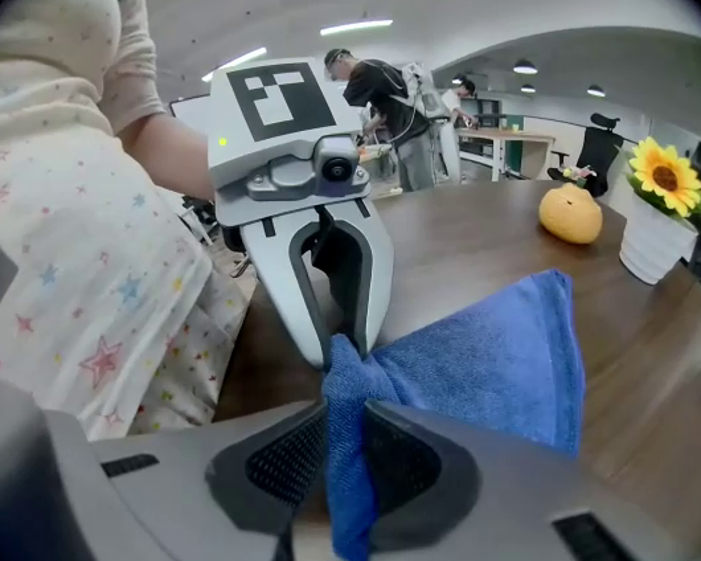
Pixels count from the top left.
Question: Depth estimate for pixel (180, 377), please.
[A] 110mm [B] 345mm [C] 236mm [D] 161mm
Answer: A

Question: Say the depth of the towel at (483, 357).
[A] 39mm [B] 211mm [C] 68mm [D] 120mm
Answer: D

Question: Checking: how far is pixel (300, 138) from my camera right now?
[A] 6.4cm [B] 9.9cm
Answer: B

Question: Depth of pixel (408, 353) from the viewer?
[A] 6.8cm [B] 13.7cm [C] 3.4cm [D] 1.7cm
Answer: B

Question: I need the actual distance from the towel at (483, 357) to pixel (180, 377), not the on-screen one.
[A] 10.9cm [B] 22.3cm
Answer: B

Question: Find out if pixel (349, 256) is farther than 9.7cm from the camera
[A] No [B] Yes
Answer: B

